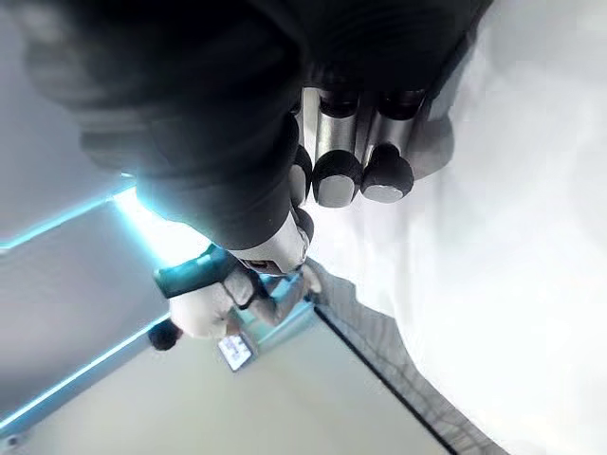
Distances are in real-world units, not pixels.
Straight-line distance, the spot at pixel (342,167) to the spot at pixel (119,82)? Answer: roughly 7.8 cm
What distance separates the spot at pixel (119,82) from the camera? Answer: Approximately 4.1 cm.
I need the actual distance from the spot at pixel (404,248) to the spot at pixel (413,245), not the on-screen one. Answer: ~0.7 cm
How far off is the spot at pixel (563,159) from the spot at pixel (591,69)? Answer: Roughly 2.4 cm.
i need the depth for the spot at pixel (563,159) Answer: 8.2 cm or so.
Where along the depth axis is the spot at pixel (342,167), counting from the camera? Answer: The camera is 10.5 cm from the spot at pixel (342,167).
